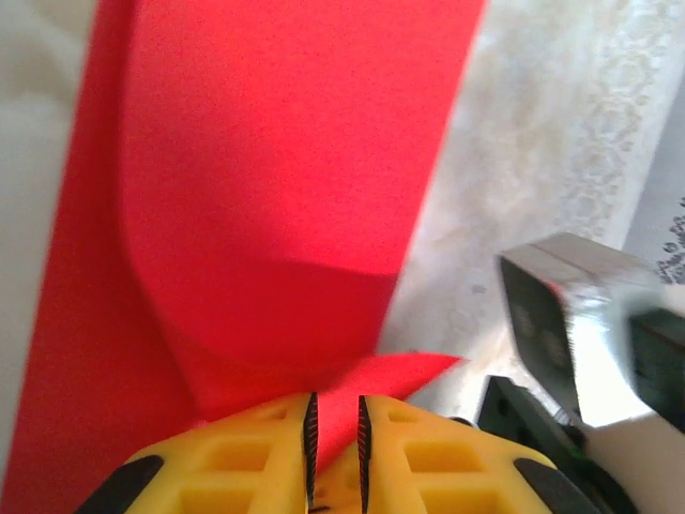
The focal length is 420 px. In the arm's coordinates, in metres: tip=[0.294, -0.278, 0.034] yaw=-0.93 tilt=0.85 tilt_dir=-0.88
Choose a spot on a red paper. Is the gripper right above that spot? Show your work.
Red paper: pixel (255, 144)
Spot straight below the gripper: (278, 375)
Gap right in the image ~ -0.002 m
Gap up in the image ~ 0.058 m
Image right, in the arm's axes = (cos(yaw), sin(yaw)) = (cos(-0.93), sin(-0.93)) = (0.598, -0.802)
Image up, in the arm's axes = (-sin(yaw), cos(yaw)) = (0.802, 0.598)
Move = gap right * image right + gap up * image up = -0.002 * (0.598, -0.802) + 0.058 * (0.802, 0.598) = (0.045, 0.036) m
Target = tip + move = (0.294, -0.278) + (0.045, 0.036) = (0.339, -0.242) m
Distance to move = sqrt(0.045**2 + 0.036**2) = 0.058 m
Lined up (within 0.02 m)? 0.058 >= 0.02, so no
